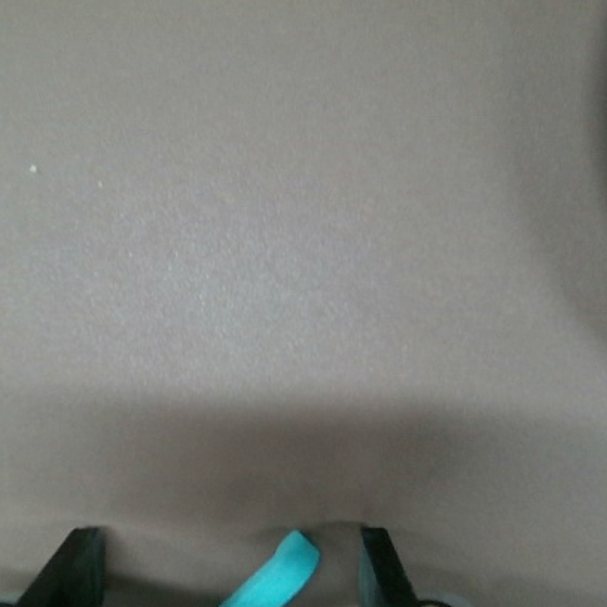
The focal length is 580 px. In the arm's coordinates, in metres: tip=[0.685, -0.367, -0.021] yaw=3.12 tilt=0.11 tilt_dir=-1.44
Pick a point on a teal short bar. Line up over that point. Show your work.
Teal short bar: at (265, 585)
Where the gripper would land: (228, 550)
Offset right in the image ≈ 0.011 m
Offset up in the image ≈ -0.001 m
Image right, in the arm's axes = (cos(yaw), sin(yaw)) = (cos(3.12), sin(3.12)) = (-1.000, 0.022)
Image up, in the arm's axes = (-sin(yaw), cos(yaw)) = (-0.022, -1.000)
Move = offset right * image right + offset up * image up = 0.011 * (-1.000, 0.022) + (-0.001) * (-0.022, -1.000) = (-0.011, 0.001) m
Goal = tip + move = (0.685, -0.367) + (-0.011, 0.001) = (0.674, -0.366) m
Distance to move = sqrt((-0.011)^2 + 0.001^2) = 0.011 m
Already lined up (within 0.02 m)? 0.011 < 0.02, so yes
